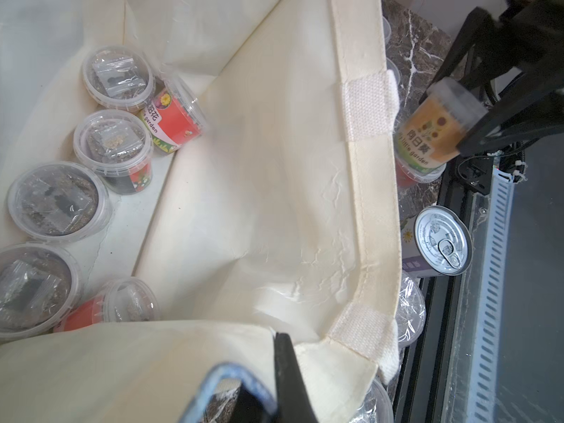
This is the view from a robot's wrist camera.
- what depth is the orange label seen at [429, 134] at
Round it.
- 22 centimeters
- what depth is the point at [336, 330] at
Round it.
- 14 centimeters
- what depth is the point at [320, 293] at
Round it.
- 17 centimeters
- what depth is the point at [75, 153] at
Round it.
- 23 centimeters
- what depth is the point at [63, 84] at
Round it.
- 22 centimeters
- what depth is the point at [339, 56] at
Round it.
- 16 centimeters
